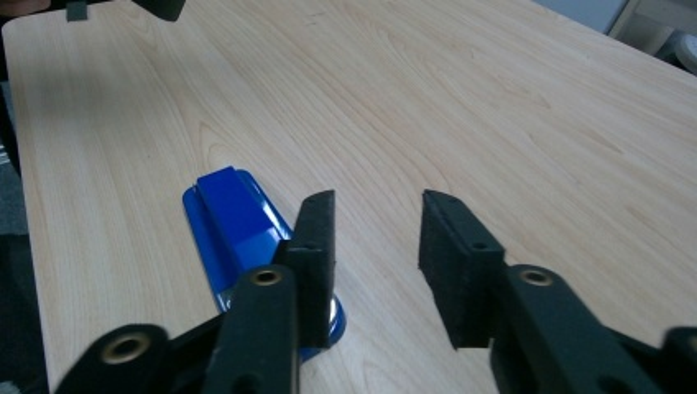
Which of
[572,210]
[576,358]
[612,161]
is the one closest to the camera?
[576,358]

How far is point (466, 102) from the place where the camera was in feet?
1.084

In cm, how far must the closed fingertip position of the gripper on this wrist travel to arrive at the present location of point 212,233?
13.5

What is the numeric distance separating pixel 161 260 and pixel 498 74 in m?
0.346

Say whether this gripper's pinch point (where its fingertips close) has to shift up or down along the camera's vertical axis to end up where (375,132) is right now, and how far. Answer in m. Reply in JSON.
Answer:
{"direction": "up", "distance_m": 0.061}

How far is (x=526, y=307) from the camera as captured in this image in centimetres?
5.9

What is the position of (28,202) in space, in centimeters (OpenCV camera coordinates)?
(-21.5, 0.4, 23.9)

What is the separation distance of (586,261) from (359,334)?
153 millimetres

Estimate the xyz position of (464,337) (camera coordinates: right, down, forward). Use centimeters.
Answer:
(2.5, 3.1, 7.7)

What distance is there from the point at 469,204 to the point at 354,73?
18.3 centimetres

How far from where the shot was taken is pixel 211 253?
0.674 feet

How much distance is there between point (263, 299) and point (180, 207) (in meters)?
0.205

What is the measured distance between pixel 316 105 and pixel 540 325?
0.945 feet

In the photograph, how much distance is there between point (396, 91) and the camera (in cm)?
33.8

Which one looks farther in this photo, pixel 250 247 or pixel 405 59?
pixel 405 59

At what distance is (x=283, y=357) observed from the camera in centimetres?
5.1

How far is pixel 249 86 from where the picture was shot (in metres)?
0.334

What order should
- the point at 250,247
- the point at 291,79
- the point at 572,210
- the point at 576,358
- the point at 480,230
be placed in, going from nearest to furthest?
the point at 576,358, the point at 480,230, the point at 250,247, the point at 572,210, the point at 291,79

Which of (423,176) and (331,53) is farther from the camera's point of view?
(331,53)

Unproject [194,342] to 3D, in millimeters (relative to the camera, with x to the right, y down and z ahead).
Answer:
(-28, 27, 65)

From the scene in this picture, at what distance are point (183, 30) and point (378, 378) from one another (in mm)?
406

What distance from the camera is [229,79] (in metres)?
0.340

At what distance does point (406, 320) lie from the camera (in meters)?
0.198

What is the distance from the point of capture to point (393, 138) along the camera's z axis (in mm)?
295

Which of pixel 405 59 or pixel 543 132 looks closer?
pixel 543 132

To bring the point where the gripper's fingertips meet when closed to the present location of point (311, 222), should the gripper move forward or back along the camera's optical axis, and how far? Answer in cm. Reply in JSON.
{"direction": "back", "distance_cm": 2.6}

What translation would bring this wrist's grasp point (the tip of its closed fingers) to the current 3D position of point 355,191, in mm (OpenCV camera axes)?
(-3, -10, 145)
